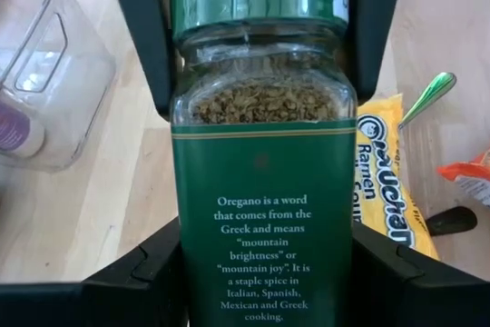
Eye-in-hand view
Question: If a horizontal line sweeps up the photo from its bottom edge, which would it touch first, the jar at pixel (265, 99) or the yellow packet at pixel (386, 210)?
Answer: the yellow packet

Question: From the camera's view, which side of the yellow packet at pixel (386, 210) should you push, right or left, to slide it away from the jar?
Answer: left

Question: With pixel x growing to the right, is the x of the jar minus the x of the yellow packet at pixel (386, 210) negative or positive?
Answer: negative

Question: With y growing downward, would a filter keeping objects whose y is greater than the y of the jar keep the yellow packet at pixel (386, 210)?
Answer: yes

